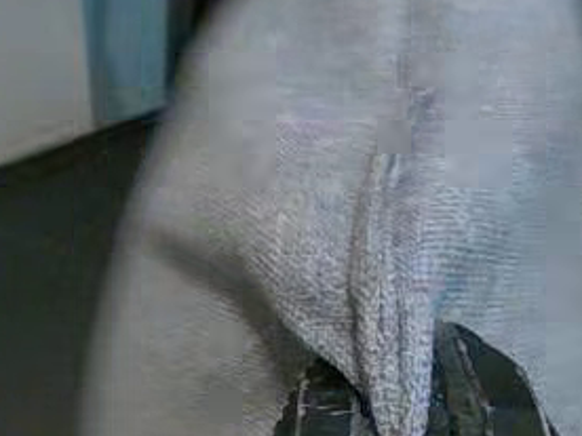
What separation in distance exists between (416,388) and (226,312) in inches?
1.56

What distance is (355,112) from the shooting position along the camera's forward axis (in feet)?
0.411

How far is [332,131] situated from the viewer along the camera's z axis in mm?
123

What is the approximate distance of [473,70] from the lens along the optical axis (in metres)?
0.131

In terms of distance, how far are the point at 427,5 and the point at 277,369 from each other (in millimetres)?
69

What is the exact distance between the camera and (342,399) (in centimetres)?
8.9

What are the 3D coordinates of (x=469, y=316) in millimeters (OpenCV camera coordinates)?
(21, 12, 102)

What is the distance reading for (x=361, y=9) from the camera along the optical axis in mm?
145

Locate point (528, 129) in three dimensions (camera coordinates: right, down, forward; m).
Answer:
(0.035, -0.013, 0.125)

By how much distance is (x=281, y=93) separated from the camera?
139mm

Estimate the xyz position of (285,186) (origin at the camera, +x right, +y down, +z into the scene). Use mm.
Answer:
(-1, -4, 117)

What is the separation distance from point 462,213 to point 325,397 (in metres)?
0.032

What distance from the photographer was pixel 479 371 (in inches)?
3.51

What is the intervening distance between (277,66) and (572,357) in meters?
0.067

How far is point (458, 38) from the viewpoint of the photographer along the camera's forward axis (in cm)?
13.7

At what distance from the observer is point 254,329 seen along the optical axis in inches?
4.43
